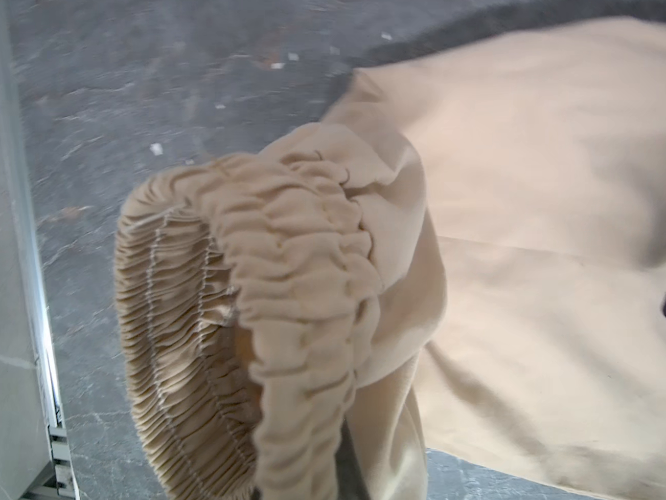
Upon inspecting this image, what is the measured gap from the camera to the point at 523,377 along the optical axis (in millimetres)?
289

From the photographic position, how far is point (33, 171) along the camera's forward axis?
321mm

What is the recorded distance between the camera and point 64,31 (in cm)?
28.9

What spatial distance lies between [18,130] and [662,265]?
562 millimetres

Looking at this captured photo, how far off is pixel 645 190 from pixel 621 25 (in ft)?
0.35

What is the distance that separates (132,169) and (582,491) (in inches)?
18.16

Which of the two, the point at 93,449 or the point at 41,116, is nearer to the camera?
the point at 41,116

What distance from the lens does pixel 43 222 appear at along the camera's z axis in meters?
0.33

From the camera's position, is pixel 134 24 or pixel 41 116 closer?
pixel 134 24

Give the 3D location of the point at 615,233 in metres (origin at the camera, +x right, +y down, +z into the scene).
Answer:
(0.201, -0.012, 0.259)

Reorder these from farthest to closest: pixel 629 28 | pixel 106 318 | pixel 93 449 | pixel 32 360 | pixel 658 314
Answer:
pixel 32 360 > pixel 93 449 > pixel 106 318 > pixel 658 314 > pixel 629 28

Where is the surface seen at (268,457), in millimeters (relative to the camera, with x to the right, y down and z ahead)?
(-13, 37, 67)

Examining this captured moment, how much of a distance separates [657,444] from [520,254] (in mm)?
170

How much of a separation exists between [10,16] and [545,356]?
546 millimetres

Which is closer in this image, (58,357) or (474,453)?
(474,453)

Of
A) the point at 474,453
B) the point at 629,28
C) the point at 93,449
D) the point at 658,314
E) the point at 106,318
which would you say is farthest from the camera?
the point at 93,449

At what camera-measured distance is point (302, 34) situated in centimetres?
26.1

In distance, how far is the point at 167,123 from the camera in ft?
0.96

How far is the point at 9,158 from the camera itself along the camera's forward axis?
0.38 meters

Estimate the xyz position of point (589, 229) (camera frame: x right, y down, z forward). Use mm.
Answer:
(185, -15, 260)

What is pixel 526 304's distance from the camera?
27.7 cm

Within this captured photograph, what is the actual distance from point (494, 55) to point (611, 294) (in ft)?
0.60

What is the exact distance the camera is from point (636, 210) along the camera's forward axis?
254 millimetres
